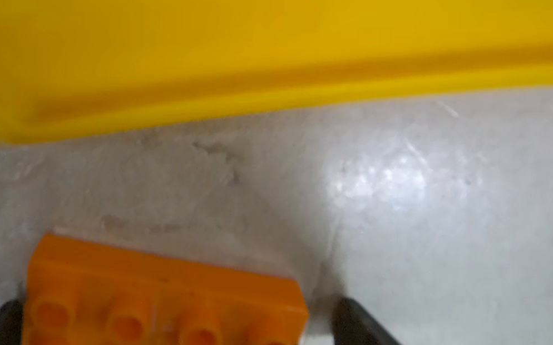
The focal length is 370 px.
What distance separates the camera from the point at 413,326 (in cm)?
11.8

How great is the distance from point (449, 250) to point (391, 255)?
0.54 inches

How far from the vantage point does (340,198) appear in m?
0.096

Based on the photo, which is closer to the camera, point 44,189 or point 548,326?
point 44,189

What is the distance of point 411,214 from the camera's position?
102 millimetres

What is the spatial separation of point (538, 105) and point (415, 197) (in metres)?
0.031

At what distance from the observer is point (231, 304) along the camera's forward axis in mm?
89

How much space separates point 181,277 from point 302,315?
2.8 cm

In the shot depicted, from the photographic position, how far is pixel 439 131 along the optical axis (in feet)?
0.307

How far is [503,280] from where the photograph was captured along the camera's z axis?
0.381 feet

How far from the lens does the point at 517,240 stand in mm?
111

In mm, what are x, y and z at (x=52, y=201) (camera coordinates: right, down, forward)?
(-52, 7, 80)

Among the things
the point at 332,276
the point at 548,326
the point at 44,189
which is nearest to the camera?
the point at 44,189

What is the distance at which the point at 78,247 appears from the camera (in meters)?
0.083

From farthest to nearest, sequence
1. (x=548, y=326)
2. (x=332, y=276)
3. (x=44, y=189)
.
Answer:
(x=548, y=326)
(x=332, y=276)
(x=44, y=189)

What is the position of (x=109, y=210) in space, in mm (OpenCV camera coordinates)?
(-40, 9, 84)

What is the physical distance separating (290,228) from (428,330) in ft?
0.157

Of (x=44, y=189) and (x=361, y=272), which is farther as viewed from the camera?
(x=361, y=272)

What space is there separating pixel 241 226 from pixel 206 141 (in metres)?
0.022

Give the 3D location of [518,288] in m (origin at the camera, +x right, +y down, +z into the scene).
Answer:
(0.057, 0.025, 0.118)

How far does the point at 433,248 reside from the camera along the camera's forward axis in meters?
0.107

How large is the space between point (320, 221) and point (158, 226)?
0.127 ft

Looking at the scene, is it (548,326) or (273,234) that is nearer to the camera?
(273,234)
